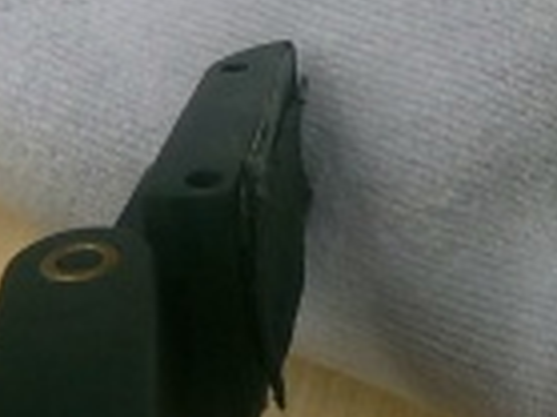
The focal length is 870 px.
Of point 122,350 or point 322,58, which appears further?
point 322,58

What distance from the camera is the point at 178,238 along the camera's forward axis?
0.250ft

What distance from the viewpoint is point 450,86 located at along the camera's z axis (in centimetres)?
10.3

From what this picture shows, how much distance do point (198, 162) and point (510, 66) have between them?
4.4 centimetres

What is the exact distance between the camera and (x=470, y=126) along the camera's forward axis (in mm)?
102

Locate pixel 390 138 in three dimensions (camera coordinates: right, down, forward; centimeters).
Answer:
(1.4, -0.9, 10.4)

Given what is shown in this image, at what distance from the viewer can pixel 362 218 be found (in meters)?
0.105

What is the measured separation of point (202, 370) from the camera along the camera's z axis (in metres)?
0.079

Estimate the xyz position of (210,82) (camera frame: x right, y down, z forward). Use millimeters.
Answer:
(-7, -14, 96)

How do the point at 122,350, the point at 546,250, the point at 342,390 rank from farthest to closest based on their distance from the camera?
the point at 342,390 → the point at 546,250 → the point at 122,350

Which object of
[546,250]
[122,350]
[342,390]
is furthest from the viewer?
[342,390]

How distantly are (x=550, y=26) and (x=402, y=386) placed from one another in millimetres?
53

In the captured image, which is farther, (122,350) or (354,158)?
(354,158)

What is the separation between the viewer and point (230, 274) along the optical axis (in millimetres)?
76

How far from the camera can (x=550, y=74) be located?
102 mm

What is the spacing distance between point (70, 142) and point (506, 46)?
2.25 inches

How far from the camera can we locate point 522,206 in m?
0.101

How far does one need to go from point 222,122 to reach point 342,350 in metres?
0.046

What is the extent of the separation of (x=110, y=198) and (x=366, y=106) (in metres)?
0.036

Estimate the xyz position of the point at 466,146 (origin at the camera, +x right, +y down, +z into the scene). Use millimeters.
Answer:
(23, -7, 102)

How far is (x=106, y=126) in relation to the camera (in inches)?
4.50
